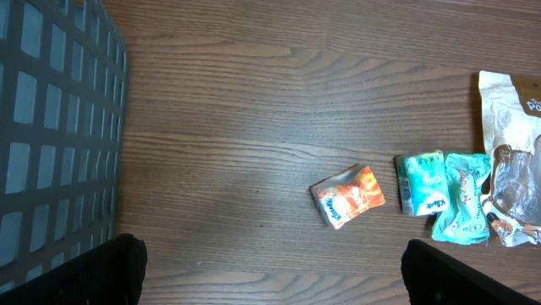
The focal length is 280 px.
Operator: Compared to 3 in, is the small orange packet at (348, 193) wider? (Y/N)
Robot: N.
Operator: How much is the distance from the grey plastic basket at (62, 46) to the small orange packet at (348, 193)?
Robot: 11.3 in.
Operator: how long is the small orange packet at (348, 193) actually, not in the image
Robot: 3.0 in.
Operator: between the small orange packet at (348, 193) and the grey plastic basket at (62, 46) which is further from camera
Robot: The small orange packet.
